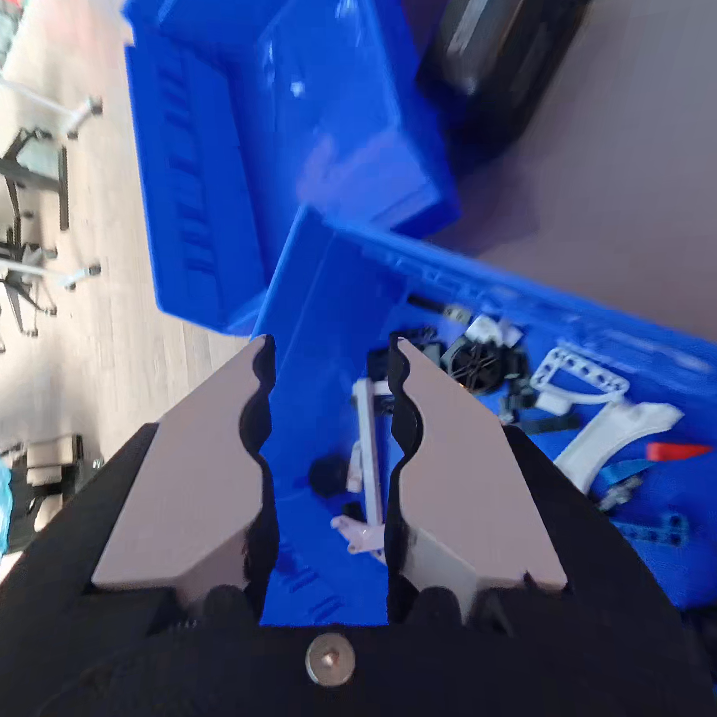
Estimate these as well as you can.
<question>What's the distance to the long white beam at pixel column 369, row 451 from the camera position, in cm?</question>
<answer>28.3 centimeters</answer>
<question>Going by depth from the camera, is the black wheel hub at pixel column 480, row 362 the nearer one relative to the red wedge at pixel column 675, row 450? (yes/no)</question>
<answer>no</answer>
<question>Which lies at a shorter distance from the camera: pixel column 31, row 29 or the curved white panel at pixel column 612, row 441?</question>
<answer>the curved white panel at pixel column 612, row 441</answer>
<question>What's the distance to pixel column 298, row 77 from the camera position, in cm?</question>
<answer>36.9 centimeters</answer>
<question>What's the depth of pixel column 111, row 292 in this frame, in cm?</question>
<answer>210.4 centimeters</answer>
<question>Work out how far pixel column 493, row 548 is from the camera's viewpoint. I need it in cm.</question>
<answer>6.7 centimeters</answer>
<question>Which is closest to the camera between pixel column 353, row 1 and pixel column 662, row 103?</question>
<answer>pixel column 662, row 103</answer>
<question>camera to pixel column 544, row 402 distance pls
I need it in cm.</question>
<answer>23.0 centimeters</answer>
